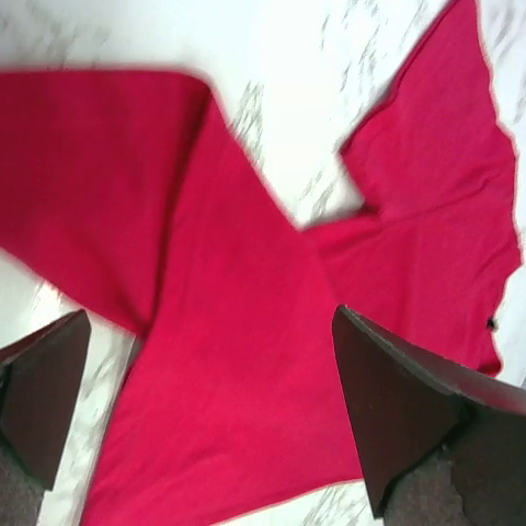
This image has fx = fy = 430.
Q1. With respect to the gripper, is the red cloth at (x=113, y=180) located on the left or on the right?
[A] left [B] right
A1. [A] left

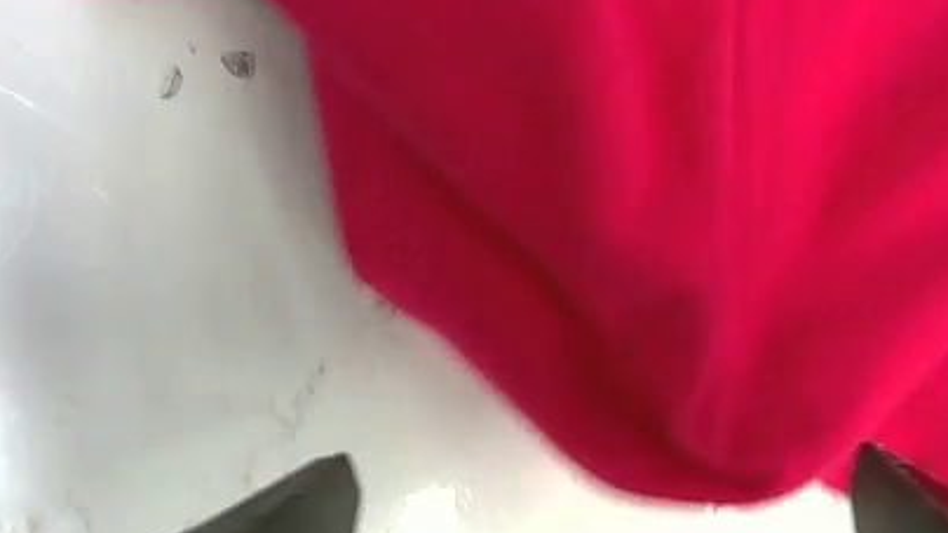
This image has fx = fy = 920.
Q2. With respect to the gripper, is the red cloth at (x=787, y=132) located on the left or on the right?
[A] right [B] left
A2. [A] right

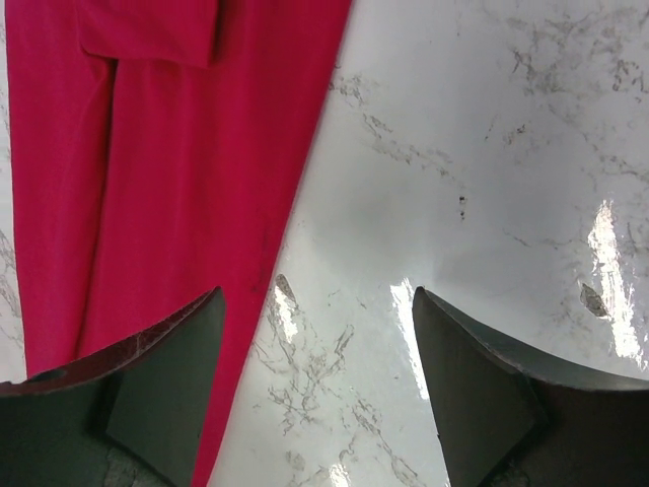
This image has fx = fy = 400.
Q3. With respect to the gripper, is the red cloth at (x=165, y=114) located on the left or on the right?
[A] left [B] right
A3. [A] left

